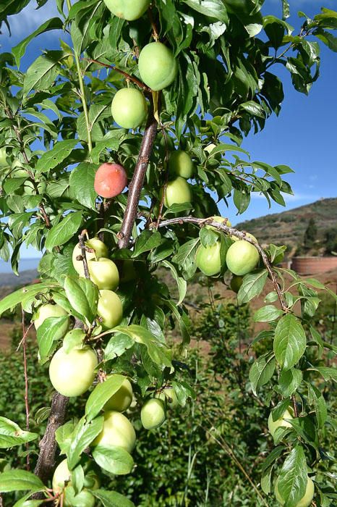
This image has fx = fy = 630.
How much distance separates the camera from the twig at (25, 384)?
Roughly 690 millimeters
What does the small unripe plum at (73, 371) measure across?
Roughly 42 millimeters
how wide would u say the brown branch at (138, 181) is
Roughly 10 millimeters
